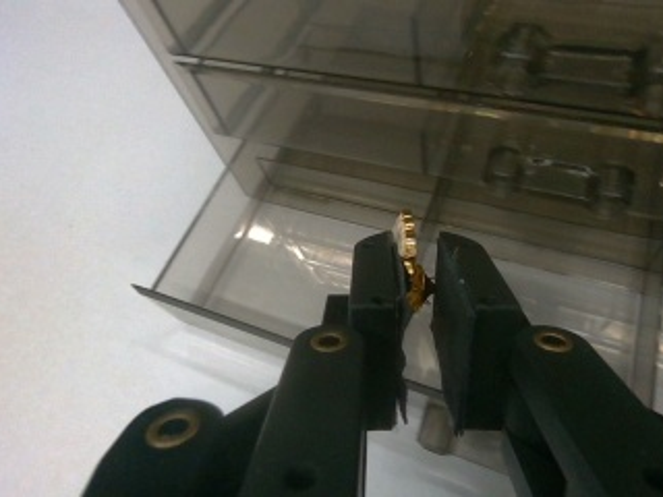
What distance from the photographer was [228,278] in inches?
7.14

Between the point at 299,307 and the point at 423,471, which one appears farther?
the point at 299,307

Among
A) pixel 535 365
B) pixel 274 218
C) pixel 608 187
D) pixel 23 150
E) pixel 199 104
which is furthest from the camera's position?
pixel 23 150

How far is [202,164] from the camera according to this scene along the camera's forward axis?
217 millimetres

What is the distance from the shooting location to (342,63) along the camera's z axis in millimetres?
114

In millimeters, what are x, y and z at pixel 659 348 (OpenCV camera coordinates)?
(103, 31, 132)

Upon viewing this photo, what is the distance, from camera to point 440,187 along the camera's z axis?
14.5 centimetres

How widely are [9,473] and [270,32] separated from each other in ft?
0.552

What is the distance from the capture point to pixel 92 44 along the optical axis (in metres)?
0.293

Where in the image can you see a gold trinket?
[411, 257]

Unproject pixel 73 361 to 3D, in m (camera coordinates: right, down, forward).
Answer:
(-0.097, 0.043, 0.179)

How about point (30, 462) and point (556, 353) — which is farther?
point (30, 462)

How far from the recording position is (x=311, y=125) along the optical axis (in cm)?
14.0

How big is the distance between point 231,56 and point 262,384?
104 millimetres

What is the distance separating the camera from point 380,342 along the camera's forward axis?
7.9 centimetres

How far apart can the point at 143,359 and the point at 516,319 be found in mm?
144

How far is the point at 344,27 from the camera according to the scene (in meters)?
0.104

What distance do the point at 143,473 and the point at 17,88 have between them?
1.020 feet
